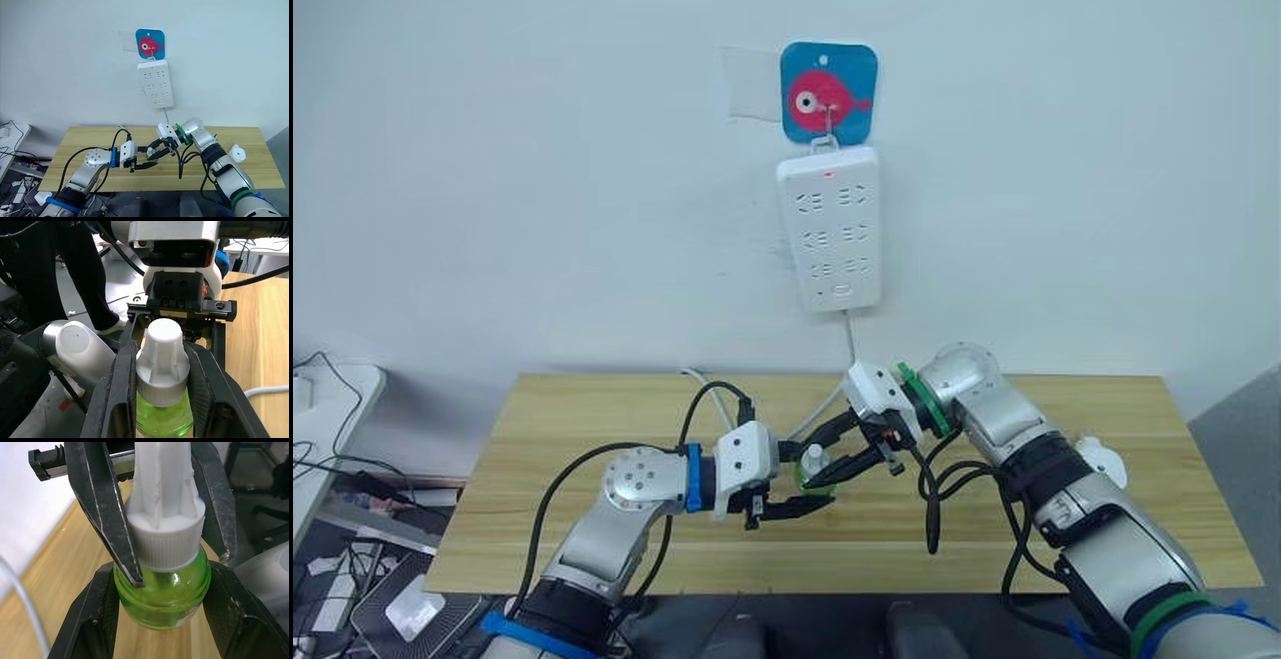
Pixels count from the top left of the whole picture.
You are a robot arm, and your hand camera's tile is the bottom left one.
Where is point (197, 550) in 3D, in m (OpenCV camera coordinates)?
(0.020, 0.000, 0.065)

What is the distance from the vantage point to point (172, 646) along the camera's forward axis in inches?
8.05

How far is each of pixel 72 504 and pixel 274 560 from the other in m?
0.443

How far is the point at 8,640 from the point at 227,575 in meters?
0.272

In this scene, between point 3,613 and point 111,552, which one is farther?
point 3,613

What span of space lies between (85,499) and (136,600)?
0.133 feet

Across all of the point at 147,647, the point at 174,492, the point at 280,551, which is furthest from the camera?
the point at 280,551

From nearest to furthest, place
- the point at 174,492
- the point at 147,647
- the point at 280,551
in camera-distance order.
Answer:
the point at 174,492
the point at 147,647
the point at 280,551

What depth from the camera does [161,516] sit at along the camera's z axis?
5.4 centimetres

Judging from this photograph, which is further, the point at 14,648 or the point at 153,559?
the point at 14,648

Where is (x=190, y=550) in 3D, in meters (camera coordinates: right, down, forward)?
(0.016, 0.000, 0.062)

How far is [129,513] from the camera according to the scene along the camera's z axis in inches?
2.43

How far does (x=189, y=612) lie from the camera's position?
0.239 ft

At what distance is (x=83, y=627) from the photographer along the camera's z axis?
5.7cm

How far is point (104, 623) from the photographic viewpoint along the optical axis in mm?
61

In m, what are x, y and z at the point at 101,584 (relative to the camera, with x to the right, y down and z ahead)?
(-0.016, 0.013, 0.066)

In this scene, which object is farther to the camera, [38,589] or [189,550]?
[38,589]

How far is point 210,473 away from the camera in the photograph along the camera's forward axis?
0.063 m

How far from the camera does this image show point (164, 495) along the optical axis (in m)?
0.053

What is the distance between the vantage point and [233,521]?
6.2 centimetres

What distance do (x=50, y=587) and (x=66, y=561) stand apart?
0.054m

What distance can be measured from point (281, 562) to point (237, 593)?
261mm
